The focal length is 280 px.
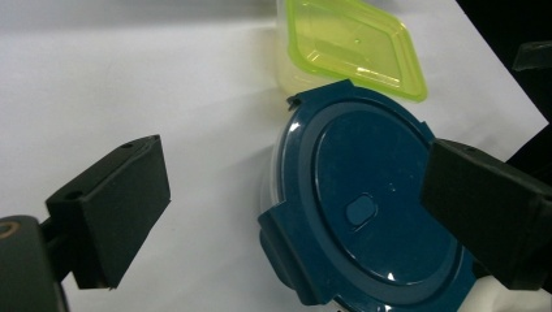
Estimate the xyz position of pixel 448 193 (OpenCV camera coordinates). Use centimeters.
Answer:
(5.2, 1.1, 8.5)

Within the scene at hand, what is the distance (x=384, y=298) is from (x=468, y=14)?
0.688 m

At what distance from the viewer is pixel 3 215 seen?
14.2cm

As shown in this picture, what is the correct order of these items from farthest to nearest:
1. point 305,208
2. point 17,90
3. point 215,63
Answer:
point 215,63 → point 17,90 → point 305,208

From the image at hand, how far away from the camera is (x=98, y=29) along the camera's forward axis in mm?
204

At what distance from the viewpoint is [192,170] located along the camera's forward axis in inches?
7.62

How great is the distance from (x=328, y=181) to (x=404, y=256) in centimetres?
6.0

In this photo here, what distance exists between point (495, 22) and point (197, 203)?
2.470 ft

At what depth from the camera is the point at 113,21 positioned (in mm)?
211

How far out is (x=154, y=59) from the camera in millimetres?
214

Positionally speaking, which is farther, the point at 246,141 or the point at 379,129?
the point at 246,141

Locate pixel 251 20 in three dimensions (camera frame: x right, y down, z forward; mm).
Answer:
(-24, -135, 278)

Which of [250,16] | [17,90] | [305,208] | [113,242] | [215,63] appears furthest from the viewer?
[250,16]

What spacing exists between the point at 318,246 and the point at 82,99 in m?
0.171

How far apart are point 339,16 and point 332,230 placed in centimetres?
21.7

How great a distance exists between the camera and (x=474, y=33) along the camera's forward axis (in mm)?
527

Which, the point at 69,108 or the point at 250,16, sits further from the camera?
the point at 250,16

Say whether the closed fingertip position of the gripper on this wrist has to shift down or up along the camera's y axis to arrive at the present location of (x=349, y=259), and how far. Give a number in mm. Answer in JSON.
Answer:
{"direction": "down", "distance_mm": 50}

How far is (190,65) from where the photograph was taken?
0.226 metres

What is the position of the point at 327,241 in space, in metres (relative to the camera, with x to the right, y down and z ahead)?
(0.026, 0.042, 0.141)

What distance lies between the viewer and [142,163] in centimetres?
8.3

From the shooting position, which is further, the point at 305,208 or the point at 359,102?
the point at 359,102

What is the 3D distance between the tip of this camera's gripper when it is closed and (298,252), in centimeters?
4.8

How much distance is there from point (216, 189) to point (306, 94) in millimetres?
88

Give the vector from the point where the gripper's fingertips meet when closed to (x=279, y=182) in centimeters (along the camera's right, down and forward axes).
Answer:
(-0.8, 1.2, 3.3)

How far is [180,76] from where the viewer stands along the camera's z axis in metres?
0.218

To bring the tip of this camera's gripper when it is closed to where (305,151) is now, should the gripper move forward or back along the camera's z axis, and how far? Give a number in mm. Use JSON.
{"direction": "forward", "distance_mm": 46}
